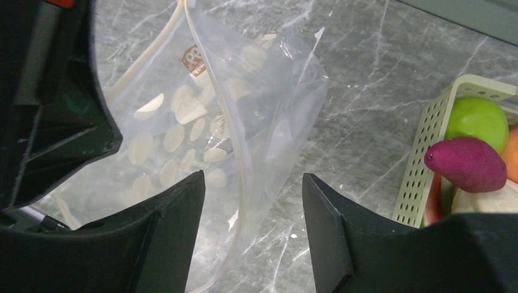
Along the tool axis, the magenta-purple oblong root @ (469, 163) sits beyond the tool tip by 6.3 centimetres.
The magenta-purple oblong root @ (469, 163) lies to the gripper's right.
